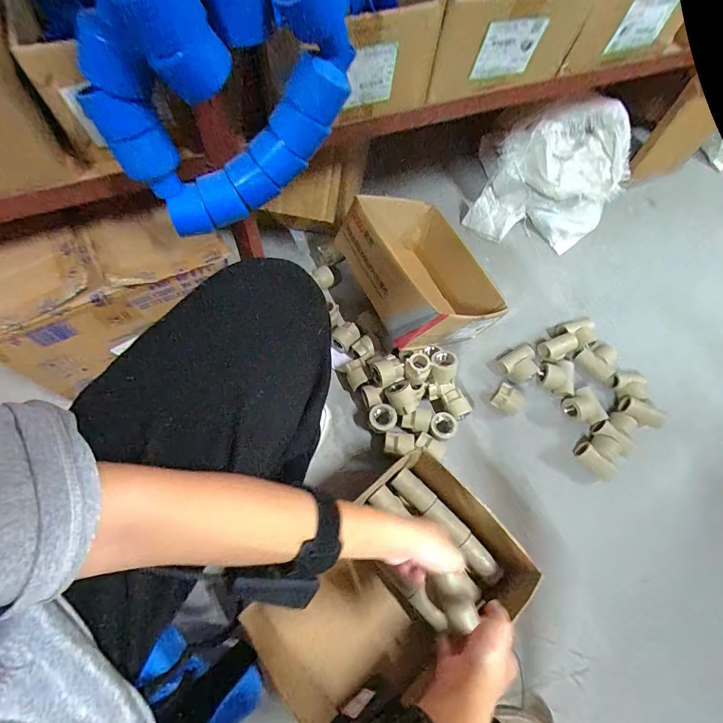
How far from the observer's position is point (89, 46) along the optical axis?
287 mm

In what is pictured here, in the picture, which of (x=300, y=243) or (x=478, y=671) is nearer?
(x=478, y=671)

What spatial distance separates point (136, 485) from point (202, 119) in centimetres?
36.0

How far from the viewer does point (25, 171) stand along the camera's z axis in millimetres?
386

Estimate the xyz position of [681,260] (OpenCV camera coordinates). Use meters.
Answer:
(0.699, -0.220, 0.841)

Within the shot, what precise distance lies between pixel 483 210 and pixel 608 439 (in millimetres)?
525

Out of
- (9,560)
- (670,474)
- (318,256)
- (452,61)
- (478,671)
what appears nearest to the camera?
(9,560)

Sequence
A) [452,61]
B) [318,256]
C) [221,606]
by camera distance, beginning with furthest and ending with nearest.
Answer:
[318,256] → [221,606] → [452,61]

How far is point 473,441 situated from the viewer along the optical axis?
66.9cm

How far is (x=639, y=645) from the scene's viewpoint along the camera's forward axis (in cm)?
53.3

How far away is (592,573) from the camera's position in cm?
58.1

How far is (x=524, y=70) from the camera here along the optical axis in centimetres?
52.8

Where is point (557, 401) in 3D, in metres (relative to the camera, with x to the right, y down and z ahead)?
(0.353, 0.072, 0.692)

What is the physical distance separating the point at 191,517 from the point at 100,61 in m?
0.347

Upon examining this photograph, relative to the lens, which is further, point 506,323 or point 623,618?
point 506,323

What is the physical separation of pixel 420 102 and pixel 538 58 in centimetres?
16.6

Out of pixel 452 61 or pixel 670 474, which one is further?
pixel 670 474

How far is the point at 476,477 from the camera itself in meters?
0.645

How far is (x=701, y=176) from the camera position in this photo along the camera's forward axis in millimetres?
910

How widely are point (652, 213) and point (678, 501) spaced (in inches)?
25.11

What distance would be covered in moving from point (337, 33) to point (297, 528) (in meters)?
0.426

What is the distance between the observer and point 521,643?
55.0 centimetres

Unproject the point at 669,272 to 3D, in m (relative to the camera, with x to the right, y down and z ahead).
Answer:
(0.668, -0.193, 0.835)
